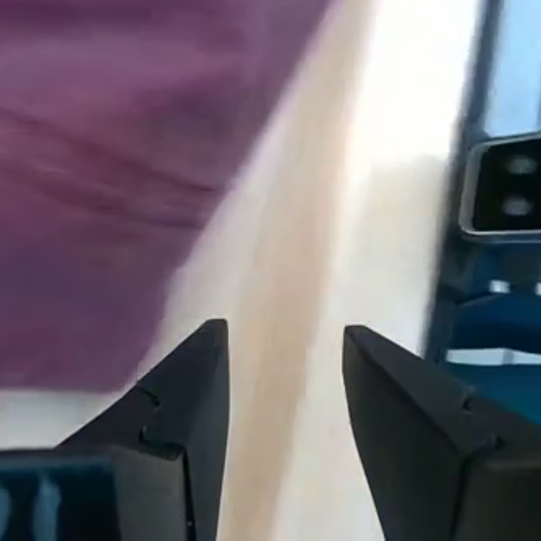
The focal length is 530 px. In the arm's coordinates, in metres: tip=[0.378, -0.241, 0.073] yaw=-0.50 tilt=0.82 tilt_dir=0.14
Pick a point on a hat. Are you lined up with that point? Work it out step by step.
Hat: pixel (0, 136)
Going straight down, the gripper lands at: (168, 337)
Gap right in the picture: about -0.047 m
Gap up in the picture: about 0.048 m
Picture right, in the arm's axes = (cos(yaw), sin(yaw)) = (cos(-0.50), sin(-0.50)) = (0.878, -0.479)
Picture up, in the arm's axes = (-sin(yaw), cos(yaw)) = (0.479, 0.878)
Move = gap right * picture right + gap up * picture up = -0.047 * (0.878, -0.479) + 0.048 * (0.479, 0.878) = (-0.018, 0.065) m
New position = tip + move = (0.378, -0.241) + (-0.018, 0.065) = (0.360, -0.176) m
Length of the move = sqrt((-0.018)^2 + 0.065^2) = 0.067 m
Lined up (within 0.02 m)? 0.067 >= 0.02, so no
